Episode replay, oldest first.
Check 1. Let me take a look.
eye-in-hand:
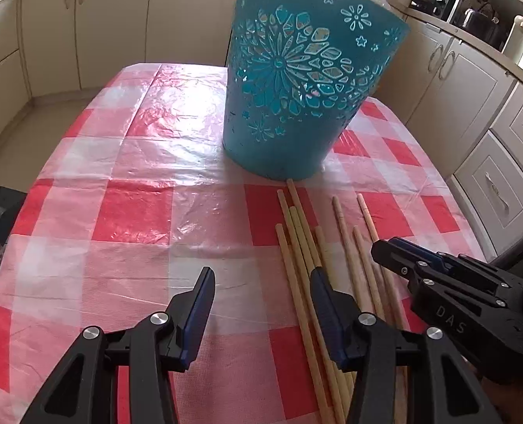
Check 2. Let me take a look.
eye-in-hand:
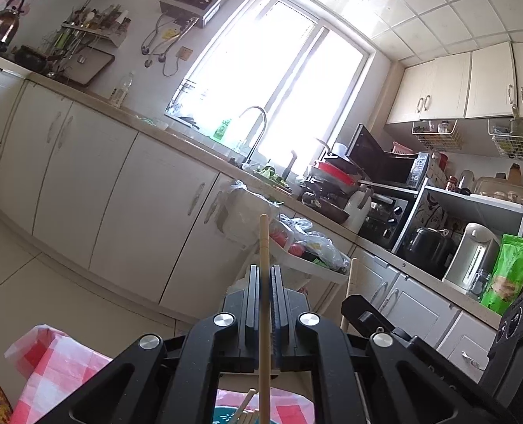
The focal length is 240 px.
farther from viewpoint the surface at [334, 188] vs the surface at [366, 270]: surface at [334, 188]
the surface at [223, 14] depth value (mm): 1217
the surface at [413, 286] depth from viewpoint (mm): 738
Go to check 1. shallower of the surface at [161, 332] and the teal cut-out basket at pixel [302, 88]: surface at [161, 332]
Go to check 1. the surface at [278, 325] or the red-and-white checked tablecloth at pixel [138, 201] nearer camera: surface at [278, 325]
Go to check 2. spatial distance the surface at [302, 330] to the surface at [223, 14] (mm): 1824
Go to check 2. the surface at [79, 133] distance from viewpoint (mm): 738
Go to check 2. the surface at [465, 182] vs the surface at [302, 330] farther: surface at [465, 182]
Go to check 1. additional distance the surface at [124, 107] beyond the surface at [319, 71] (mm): 98
